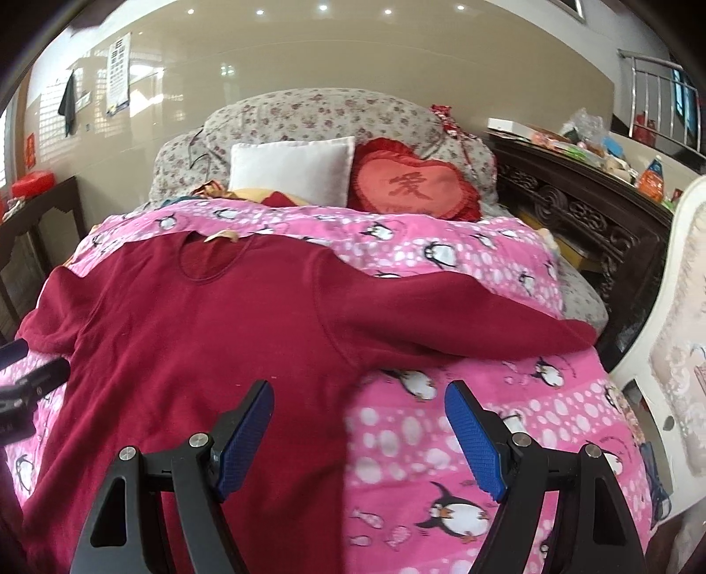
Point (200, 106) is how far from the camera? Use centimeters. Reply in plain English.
In this image, the depth of point (200, 106) is roughly 81.3 cm.
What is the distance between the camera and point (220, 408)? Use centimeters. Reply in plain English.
From where the picture was taken, point (220, 408) is about 19.4 cm away.
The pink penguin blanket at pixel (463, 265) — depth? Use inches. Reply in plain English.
The pink penguin blanket at pixel (463, 265) is at a depth of 14.7 in.
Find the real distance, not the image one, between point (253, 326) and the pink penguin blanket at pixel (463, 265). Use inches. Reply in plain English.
A string stretched from point (253, 326) to the pink penguin blanket at pixel (463, 265) would measure 11.7 in.
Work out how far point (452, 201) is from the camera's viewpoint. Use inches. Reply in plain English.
Point (452, 201) sits 28.1 in from the camera.
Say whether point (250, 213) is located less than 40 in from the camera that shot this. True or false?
True.
